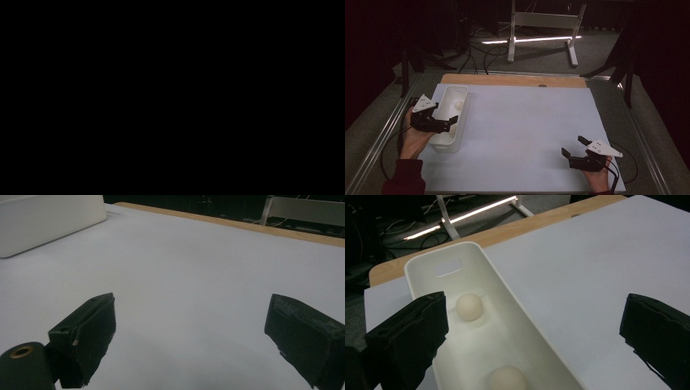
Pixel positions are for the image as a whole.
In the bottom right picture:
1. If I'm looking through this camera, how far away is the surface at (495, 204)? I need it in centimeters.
192.4 centimeters
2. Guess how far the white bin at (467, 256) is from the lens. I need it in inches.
10.4 inches
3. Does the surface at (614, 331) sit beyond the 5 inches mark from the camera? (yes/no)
yes
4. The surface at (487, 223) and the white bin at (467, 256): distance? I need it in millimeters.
1574 millimeters
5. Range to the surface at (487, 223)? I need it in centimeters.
169.9 centimeters
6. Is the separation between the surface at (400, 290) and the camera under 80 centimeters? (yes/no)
yes
